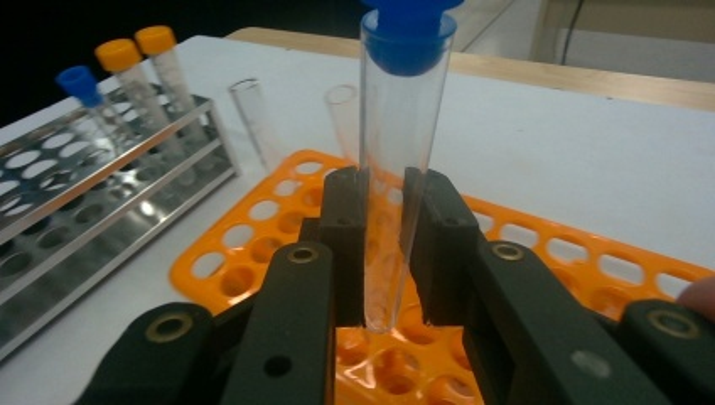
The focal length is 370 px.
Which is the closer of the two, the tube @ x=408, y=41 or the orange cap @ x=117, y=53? The tube.
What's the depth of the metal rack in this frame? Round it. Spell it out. Twenty-two centimetres.
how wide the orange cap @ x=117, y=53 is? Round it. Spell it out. Two centimetres.
